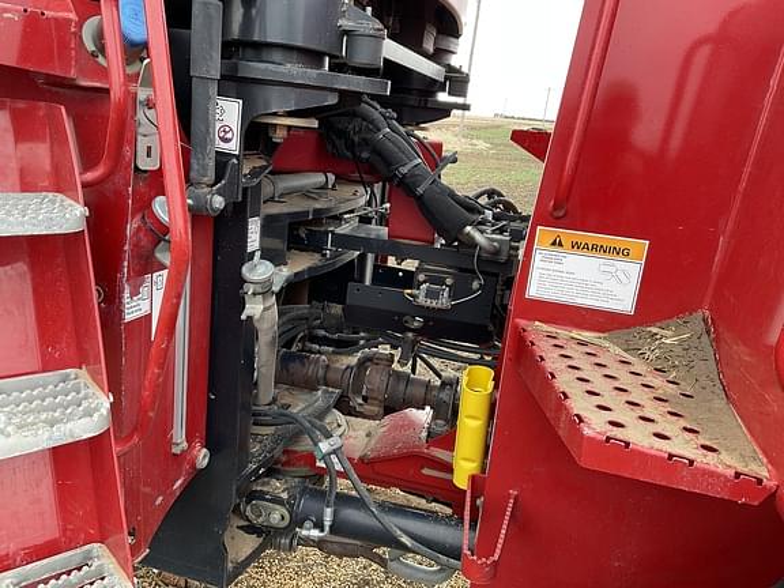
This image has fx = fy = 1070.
What depth would a depth sensor at the camera report for the perforated metal step seen at (644, 406)?
A. 0.28 m
B. 0.51 m
C. 1.65 m
D. 0.92 m
C. 1.65 m
If I drew a straight line from the perforated metal step seen at (644, 406) to the hydraulic line seen at (357, 483), how long would it be?
A. 0.07 m
B. 0.14 m
C. 0.31 m
D. 0.69 m
D. 0.69 m
Who's farther from the camera here, the point at (27, 51) or the hydraulic line seen at (357, 483)?
A. the point at (27, 51)
B. the hydraulic line seen at (357, 483)
B. the hydraulic line seen at (357, 483)
Need the closer of the black rubber hose seen at (313, 438) and the point at (256, 61) to the camera.
A. the black rubber hose seen at (313, 438)
B. the point at (256, 61)
B. the point at (256, 61)
Depth reading at the point at (711, 464)?
A. 1.54 m
B. 0.72 m
A. 1.54 m
